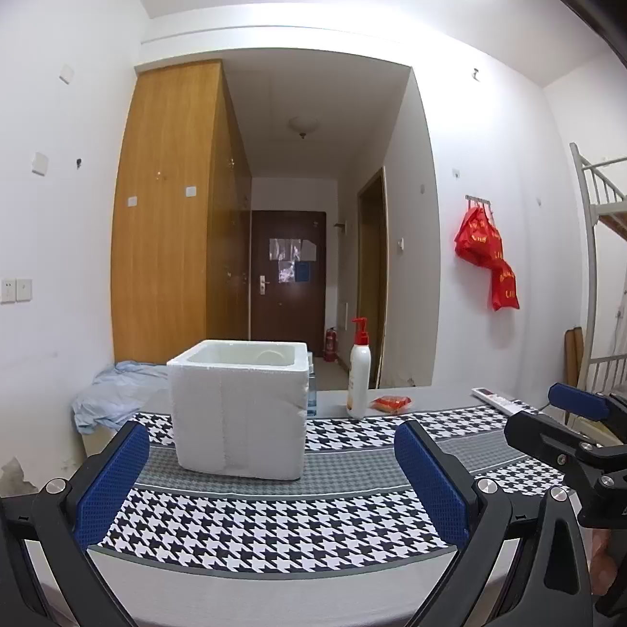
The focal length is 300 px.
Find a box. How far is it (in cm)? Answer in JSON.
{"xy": [238, 397], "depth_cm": 35.4}
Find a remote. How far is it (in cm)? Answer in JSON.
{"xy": [505, 405], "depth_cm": 50.7}
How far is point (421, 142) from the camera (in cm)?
136.9
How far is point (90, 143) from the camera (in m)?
1.08
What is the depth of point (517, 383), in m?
1.48
